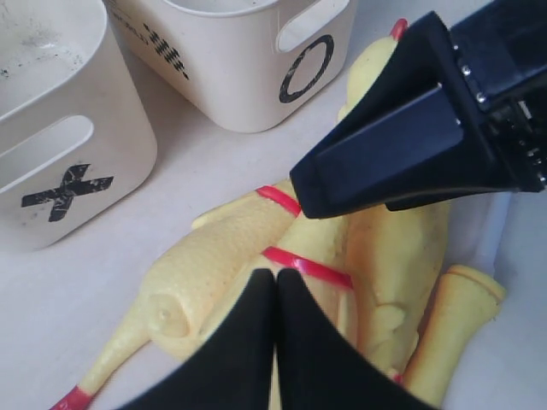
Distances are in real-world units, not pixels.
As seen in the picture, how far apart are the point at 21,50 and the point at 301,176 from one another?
404 millimetres

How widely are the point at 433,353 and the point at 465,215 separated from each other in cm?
12.0

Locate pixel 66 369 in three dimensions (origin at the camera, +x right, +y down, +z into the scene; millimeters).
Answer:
(-144, 127, 296)

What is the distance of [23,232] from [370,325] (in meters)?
0.246

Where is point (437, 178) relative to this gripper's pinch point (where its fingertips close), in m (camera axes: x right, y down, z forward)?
(0.052, -0.035, 0.019)

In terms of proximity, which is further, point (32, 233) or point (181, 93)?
point (181, 93)

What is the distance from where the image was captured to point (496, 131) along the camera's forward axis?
124 mm

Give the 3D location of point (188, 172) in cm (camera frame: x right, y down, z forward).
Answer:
(-7.4, -1.2, 36.9)

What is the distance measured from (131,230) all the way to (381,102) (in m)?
0.263

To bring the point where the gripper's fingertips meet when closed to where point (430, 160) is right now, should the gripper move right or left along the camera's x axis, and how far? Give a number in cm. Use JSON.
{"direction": "right", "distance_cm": 5.0}

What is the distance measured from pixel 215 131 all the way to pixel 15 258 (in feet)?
0.634

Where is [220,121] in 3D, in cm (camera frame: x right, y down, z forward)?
(-4.6, -5.7, 37.0)

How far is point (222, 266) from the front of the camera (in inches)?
10.04

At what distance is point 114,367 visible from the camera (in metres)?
0.292

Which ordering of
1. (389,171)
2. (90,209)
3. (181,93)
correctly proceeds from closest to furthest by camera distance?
(389,171), (90,209), (181,93)

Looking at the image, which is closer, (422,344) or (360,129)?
(360,129)

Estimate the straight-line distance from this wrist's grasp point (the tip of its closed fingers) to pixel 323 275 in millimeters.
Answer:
90

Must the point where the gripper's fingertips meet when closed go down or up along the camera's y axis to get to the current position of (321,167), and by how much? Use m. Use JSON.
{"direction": "up", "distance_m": 0.039}

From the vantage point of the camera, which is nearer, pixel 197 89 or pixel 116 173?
pixel 116 173

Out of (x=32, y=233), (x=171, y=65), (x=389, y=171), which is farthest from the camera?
(x=171, y=65)

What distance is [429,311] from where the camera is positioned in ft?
0.945

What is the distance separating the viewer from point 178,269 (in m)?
0.251

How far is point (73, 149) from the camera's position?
0.901ft

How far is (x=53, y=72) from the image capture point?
1.419 feet

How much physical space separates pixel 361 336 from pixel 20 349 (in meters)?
0.244

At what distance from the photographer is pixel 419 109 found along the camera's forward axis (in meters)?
0.135

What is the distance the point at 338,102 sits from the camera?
39.9cm
